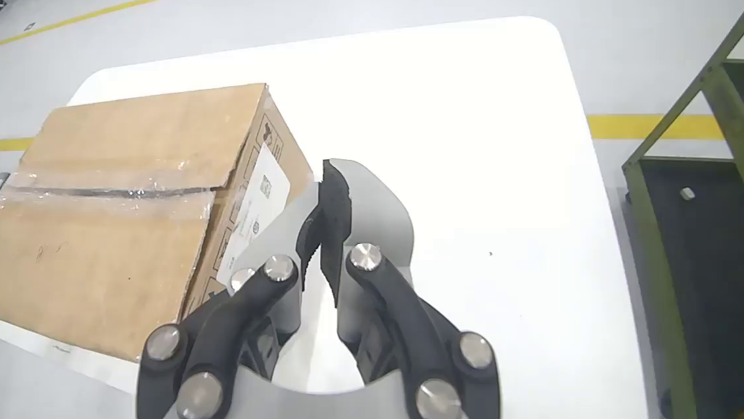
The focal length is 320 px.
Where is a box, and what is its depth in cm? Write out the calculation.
Location: (126, 214)
Opposite edges: (33, 330), (228, 87)
Span in the image = sqrt((228 - 33)^2 + (330 - 87)^2) = 312 px
True span ≈ 25.5 cm
Distance = focal length * true span / span in the image = 320 * 25.5 / 312 = 26.2 cm
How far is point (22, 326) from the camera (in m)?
0.230
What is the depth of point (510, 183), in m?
0.350
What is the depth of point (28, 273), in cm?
25.2
